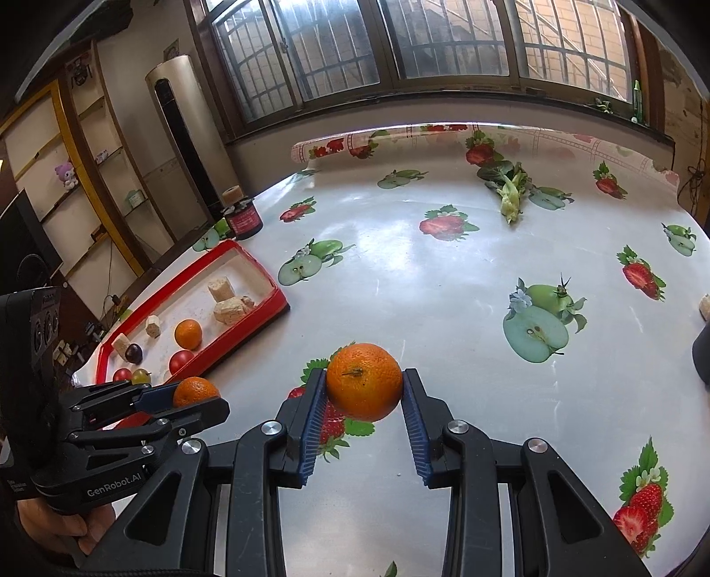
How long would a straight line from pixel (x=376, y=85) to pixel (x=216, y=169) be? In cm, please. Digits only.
125
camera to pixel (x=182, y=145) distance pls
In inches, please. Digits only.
53
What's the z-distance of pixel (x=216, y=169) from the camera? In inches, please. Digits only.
63
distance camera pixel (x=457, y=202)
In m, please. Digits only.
0.36
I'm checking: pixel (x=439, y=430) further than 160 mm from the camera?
no
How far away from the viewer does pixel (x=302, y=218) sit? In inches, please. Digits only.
17
